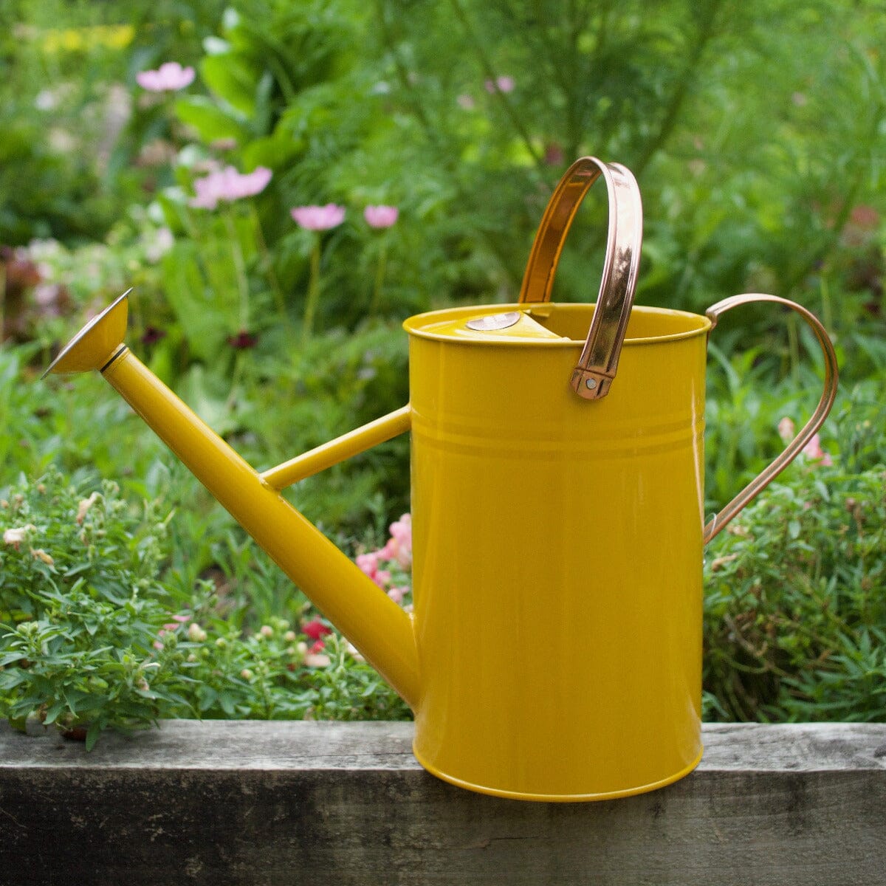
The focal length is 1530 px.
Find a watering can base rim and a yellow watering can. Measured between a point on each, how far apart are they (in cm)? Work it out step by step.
Watering can base rim: pixel (555, 797), depth ≈ 80.6 cm
Yellow watering can: pixel (520, 518), depth ≈ 78.5 cm
Offset in the image plane ≈ 14.9 cm
Depth offset = 80.6 - 78.5 = 2.1 cm
Total distance = √(offset in the image plane² + depth offset²) = √(14.9² + 2.1²) = 15.0 cm
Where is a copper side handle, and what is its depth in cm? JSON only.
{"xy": [803, 430], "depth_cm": 88.5}
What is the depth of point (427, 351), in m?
0.808
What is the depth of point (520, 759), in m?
0.806
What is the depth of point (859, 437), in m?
1.046
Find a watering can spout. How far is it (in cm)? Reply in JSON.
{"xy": [264, 500], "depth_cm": 82.5}
